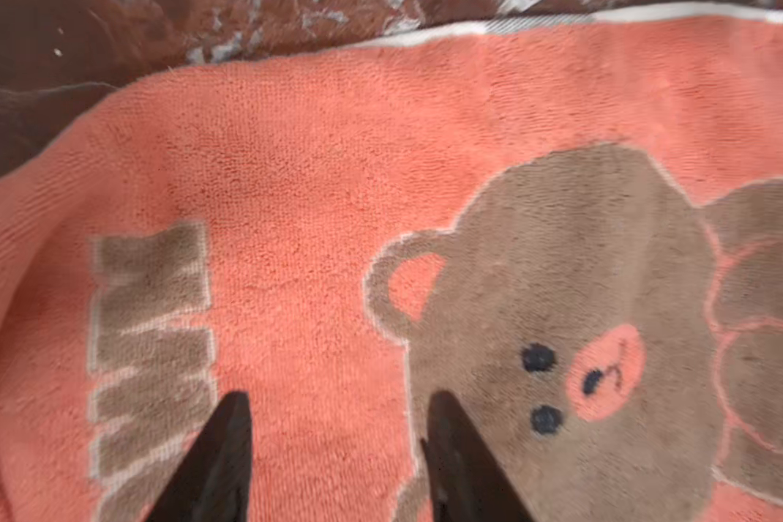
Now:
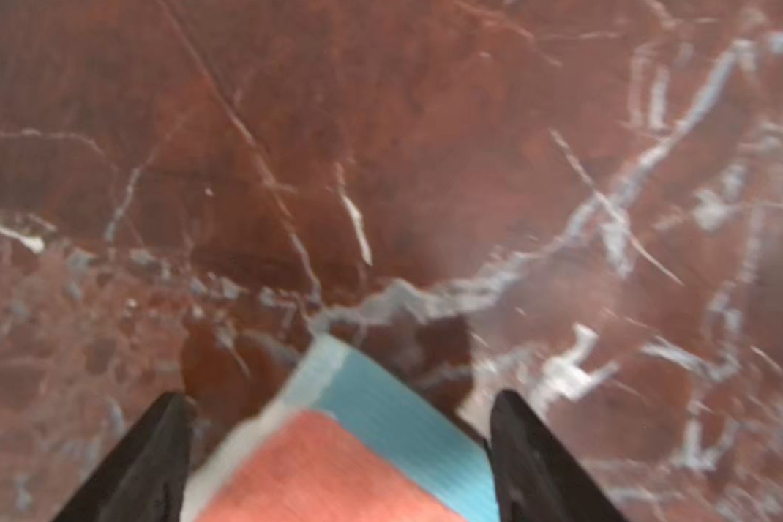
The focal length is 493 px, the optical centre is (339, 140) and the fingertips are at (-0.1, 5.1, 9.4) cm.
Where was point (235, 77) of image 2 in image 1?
out of view
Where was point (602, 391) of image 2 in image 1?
[540, 10]
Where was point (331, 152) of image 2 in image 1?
out of view
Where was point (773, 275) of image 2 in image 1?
out of view
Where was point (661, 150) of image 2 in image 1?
out of view
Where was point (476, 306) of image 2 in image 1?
out of view
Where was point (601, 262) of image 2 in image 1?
out of view
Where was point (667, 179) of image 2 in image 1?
out of view
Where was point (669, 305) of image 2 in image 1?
out of view
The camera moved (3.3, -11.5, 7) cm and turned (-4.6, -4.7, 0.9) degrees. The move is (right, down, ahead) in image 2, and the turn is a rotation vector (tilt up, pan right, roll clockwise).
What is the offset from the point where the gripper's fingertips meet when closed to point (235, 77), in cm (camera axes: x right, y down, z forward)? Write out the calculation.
In image 1: out of view, so can't triangulate
Estimated depth ≈ 9.5 cm
Right of the camera = (x − centre x) × depth / focal length = (235 − 339) × 9.5 / 493 = -2.0 cm
Down from the camera = (y − centre y) × depth / focal length = (77 − 140) × 9.5 / 493 = -1.2 cm
Offset = (right, down, depth) − fingertips = (-2.0, -1.2, 9.5) − (-0.1, 5.1, 9.4) = (-1.9, -6.3, 0.1) cm
Would the fingertips close on that exact spot? no
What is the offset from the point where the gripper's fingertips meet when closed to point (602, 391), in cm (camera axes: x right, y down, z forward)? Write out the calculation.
In image 1: (540, 10)
Lens distortion: small
Without the rotation = (540, 10) rotated by (4.6, 4.7, -0.9) degrees = (592, -43)
Parallax in y = -43 − 391 = -434 px
Pixels from centre = -43 − 140 = -183 px
Depth = (focal length × move down − pixels from centre × move ahead) / parallax = (493 × (-11.5) − (-183) × 7) / (-434) = (-5669.5 − (-1281)) / (-434) = -4388.5 / (-434) = 10.1 cm
Right of the camera ≈ 5.4 cm
Down from the camera ≈ 4.8 cm
Offset = (right, down, depth) − fingertips = (5.4, 4.8, 10.1) − (-0.1, 5.1, 9.4) = (5.5, -0.3, 0.7) cm
Would the fingertips close on that exact spot? no
